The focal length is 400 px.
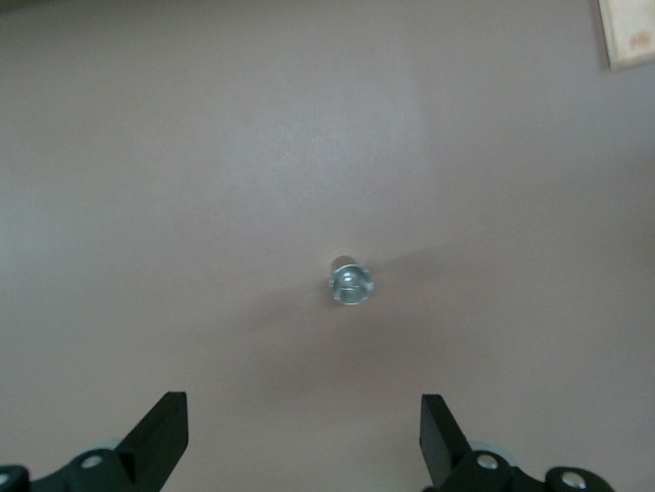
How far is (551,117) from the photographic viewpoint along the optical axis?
0.562m

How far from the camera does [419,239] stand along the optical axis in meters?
0.577

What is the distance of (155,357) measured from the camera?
0.584 metres

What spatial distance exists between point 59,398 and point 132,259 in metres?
0.239

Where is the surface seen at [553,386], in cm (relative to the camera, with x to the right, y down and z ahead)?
(34.6, 21.3, 61.3)

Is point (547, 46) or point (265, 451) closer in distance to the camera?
point (547, 46)

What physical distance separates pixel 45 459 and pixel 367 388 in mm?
499

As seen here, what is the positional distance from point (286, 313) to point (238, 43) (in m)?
0.380

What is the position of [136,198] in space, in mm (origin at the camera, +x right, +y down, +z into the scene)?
(-274, -73, 555)

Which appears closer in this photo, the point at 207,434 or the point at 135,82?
the point at 135,82

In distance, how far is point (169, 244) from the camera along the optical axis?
1.853 feet

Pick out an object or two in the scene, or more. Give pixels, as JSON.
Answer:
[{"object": "small metal ring", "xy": [350, 284]}]

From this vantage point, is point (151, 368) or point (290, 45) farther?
point (151, 368)

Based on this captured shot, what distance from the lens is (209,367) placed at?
1.931 feet

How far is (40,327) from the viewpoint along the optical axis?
0.572 meters

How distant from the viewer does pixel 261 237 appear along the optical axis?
1.865 feet

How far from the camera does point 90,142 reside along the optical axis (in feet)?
1.786

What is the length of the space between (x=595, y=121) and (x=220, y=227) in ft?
1.830
